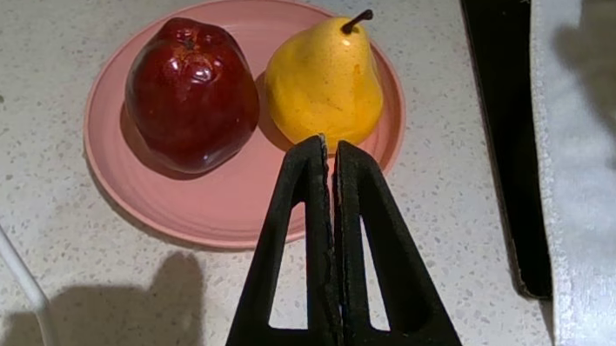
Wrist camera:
Operator: depth of the spot at pixel (602, 266)
[cm] A rough figure will do. Use a full sentence.
Robot: From the look of it, the spot at pixel (602, 266) is 30 cm from the camera.
Operator: Which object, the spot at pixel (92, 117) or the spot at pixel (163, 32), has more distance to the camera? Use a full sentence.
Robot: Of the spot at pixel (92, 117) and the spot at pixel (163, 32), the camera is farther from the spot at pixel (92, 117).
Operator: please estimate depth for the spot at pixel (592, 129)
[cm] A rough figure will do. Use a full sentence.
Robot: The scene depth at the spot at pixel (592, 129) is 36 cm.
Operator: Along the viewing direction, how far away is the spot at pixel (599, 166) in cm? A rough figure will do. Use a full sentence.
Robot: In camera coordinates, the spot at pixel (599, 166) has a depth of 34 cm.
Operator: How far is the spot at pixel (124, 125) from me, looking through this camera in cm? A rough figure will do. Use a full sentence.
Robot: The spot at pixel (124, 125) has a depth from the camera of 32 cm.
Operator: Tell me how far it is between the spot at pixel (599, 166) and the spot at pixel (124, 125). [cm] A rough figure will do. Use a full sentence.
Robot: As the crow flies, the spot at pixel (599, 166) to the spot at pixel (124, 125) is 28 cm.
Operator: From this vantage point, how far off is the spot at pixel (244, 244) in cm? A rough figure will do. Use a full sentence.
Robot: Looking through the camera, the spot at pixel (244, 244) is about 28 cm away.
Operator: Work out how far the spot at pixel (602, 266) is from the spot at pixel (244, 244). [cm] A rough figure will do. Use a full sentence.
Robot: The real-world distance between the spot at pixel (602, 266) and the spot at pixel (244, 244) is approximately 19 cm.
